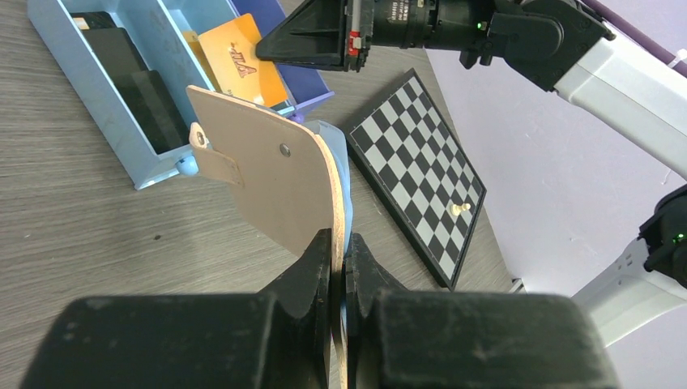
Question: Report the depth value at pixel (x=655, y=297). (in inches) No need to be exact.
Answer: About 14 inches

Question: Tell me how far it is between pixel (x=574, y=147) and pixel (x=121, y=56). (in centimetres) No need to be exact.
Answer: About 76 centimetres

